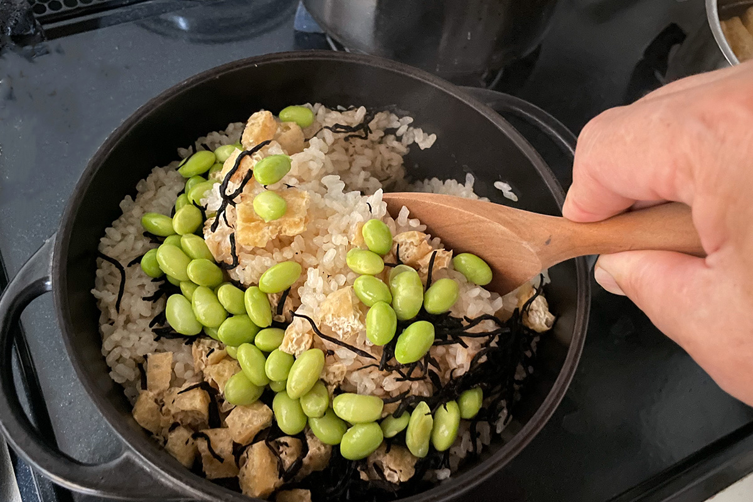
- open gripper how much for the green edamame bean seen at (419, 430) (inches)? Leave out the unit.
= 0.4
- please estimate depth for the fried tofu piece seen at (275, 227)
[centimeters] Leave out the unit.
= 31.3
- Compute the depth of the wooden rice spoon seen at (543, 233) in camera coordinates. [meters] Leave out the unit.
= 0.283
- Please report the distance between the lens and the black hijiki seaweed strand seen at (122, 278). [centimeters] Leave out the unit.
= 31.9
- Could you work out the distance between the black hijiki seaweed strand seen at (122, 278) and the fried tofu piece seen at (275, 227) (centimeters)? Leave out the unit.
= 6.9
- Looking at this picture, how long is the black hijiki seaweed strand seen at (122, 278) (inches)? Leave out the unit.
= 1.1
